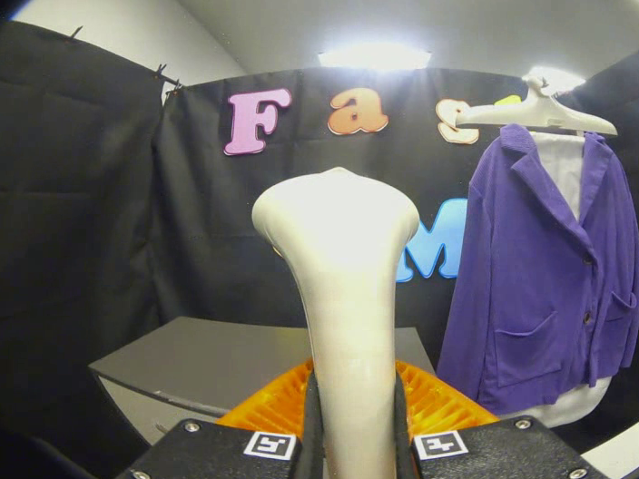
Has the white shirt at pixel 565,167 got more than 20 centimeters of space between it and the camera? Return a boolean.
True

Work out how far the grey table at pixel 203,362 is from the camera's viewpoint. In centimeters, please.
It's about 41.5 centimeters away.

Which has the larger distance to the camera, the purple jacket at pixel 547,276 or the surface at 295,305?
My answer is the surface at 295,305.

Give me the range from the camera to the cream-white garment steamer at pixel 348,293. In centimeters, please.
Roughly 12.2 centimeters.

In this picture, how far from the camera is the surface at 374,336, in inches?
4.5 inches, roughly.

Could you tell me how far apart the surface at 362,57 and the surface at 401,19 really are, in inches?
Around 30.4 inches.

